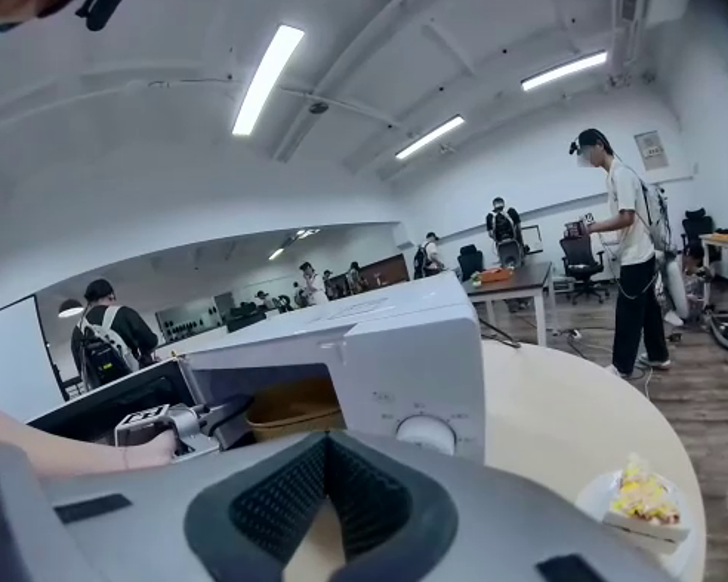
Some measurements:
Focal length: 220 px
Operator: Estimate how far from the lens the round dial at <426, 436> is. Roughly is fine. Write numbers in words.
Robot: twelve centimetres
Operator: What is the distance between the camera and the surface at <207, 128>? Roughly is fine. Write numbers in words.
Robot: two hundred eleven centimetres
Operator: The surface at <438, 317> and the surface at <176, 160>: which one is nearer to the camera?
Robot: the surface at <438, 317>
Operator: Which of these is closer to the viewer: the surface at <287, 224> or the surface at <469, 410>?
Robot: the surface at <469, 410>
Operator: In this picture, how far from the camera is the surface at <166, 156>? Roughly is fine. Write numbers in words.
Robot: two hundred six centimetres
